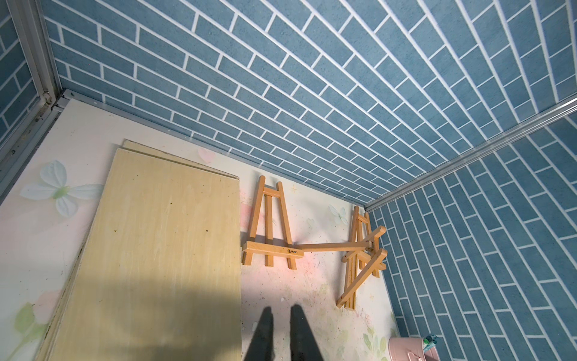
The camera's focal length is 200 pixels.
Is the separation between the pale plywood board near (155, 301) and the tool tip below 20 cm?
No.
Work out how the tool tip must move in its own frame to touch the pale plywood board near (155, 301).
24.5 cm left, then 26.2 cm down, then 19.8 cm forward.
